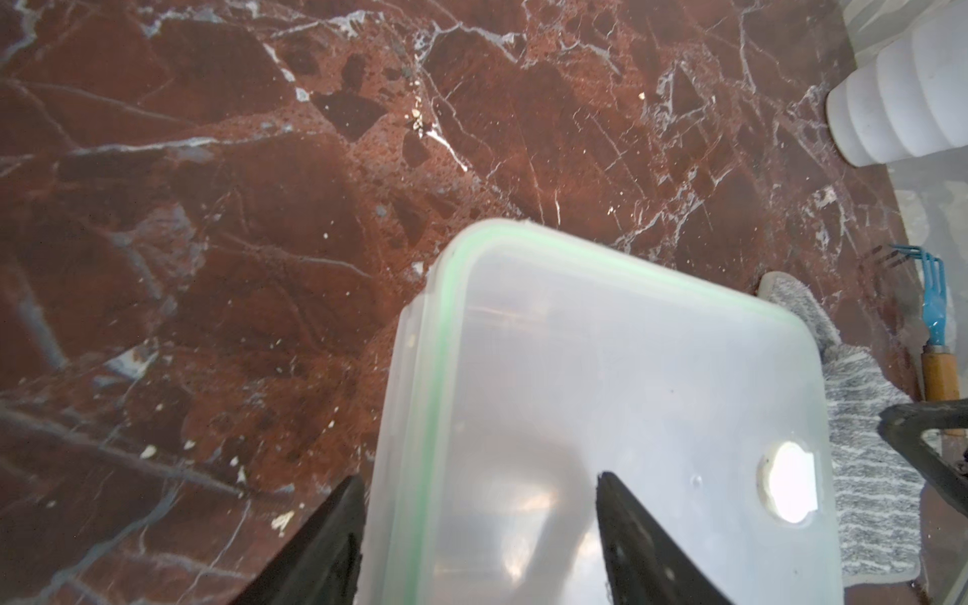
**Shift needed to aim at the lid at 576,362, excluding any forward motion? Answer in a sentence.**
Go 2.9 cm to the right and 2.5 cm up.

**The grey cloth at 879,484 — left of the gripper or not? (Y/N)**
N

**Estimate depth: the lid at 576,362. Answer in a sentence.**
It's 10.4 cm away.

**Along the approach axis, how far is the grey cloth at 879,484 ahead of the jaws? Tell me briefly.**
12.4 cm along the approach axis.

